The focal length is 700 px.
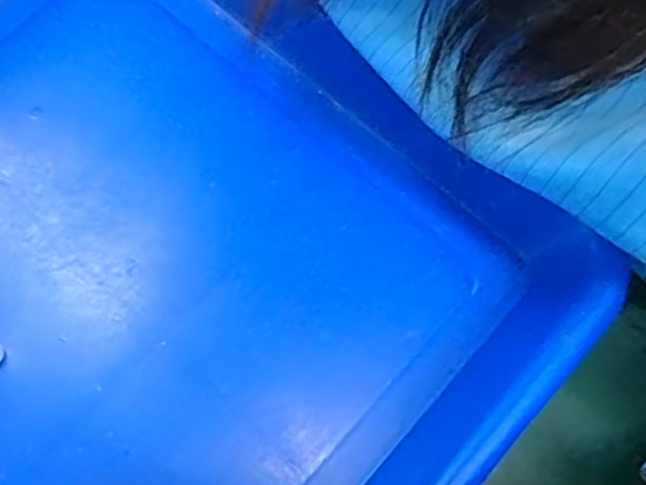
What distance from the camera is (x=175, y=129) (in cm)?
24.4

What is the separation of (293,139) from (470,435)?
0.366ft

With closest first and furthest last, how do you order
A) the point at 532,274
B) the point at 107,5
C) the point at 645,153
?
the point at 645,153, the point at 532,274, the point at 107,5

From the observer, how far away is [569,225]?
220mm

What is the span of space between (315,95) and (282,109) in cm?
1.2

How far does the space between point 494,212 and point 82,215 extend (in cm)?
13.4

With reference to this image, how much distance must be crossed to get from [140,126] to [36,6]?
0.213 feet

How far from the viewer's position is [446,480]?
0.199 meters

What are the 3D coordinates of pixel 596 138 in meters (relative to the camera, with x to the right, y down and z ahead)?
(0.062, -0.024, 0.172)

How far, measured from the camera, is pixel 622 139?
0.548 ft

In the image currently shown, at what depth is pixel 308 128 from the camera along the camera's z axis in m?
0.246

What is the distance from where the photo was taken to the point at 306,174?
24.4cm

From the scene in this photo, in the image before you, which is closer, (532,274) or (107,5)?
(532,274)

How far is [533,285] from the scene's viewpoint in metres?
0.219

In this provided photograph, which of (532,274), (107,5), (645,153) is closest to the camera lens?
(645,153)

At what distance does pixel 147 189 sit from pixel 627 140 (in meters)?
0.145

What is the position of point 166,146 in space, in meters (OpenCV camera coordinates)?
(-0.055, -0.034, 0.241)

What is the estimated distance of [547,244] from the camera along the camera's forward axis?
0.221 m

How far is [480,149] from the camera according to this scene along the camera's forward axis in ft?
0.645

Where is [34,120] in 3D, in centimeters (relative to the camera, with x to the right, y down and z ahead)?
(-10.2, -4.3, 23.6)

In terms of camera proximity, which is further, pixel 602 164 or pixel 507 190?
pixel 507 190

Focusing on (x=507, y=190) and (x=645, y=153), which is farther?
(x=507, y=190)

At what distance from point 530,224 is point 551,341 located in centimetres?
3.6
